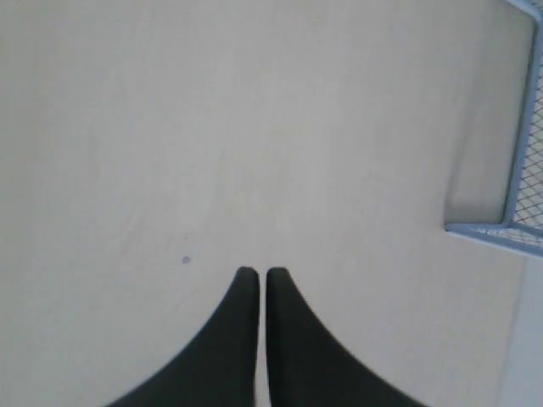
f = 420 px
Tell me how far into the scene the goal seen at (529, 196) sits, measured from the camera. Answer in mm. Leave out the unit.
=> 389
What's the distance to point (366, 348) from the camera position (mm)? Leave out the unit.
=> 314
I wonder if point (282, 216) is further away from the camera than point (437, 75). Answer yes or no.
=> no
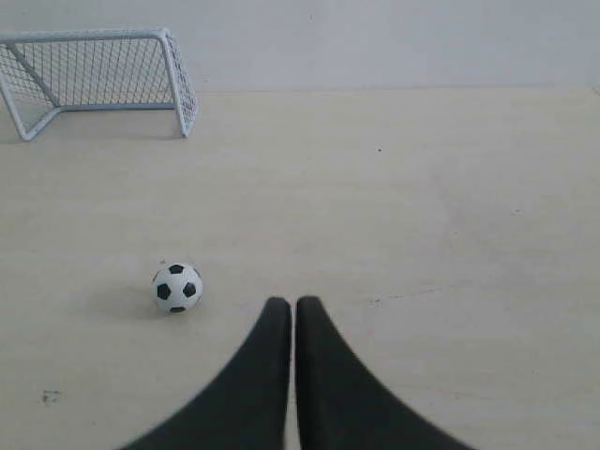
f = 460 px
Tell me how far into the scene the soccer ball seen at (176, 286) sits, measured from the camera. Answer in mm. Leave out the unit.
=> 325
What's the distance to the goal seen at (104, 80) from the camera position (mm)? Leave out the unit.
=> 664
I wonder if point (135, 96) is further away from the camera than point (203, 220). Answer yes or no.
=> yes
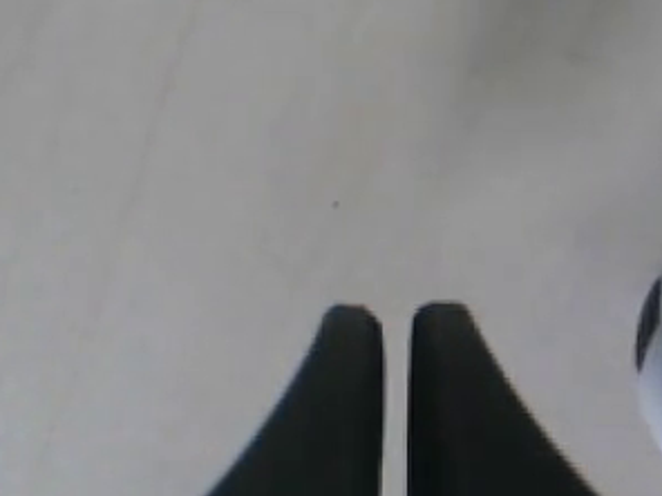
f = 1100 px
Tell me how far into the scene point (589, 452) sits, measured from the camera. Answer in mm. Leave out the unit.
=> 152
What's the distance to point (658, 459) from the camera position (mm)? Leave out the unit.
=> 153
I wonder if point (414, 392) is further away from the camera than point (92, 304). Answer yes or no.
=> no
